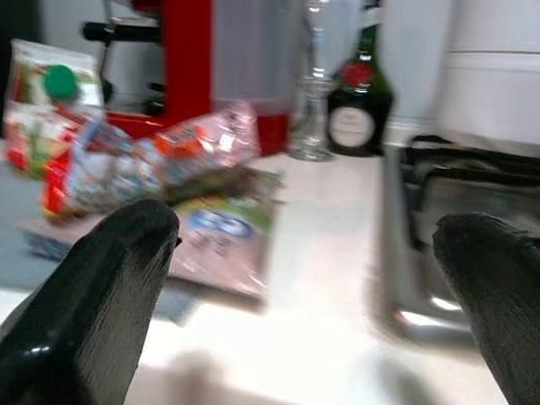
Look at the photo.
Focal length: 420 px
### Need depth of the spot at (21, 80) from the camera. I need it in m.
roughly 0.350 m

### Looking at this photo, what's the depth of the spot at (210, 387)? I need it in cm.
roughly 15.8 cm

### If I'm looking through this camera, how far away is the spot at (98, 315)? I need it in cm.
roughly 6.4 cm

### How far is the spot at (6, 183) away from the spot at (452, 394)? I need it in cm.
roughly 35.0 cm

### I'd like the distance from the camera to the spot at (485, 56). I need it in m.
roughly 0.396 m

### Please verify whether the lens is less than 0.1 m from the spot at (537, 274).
yes

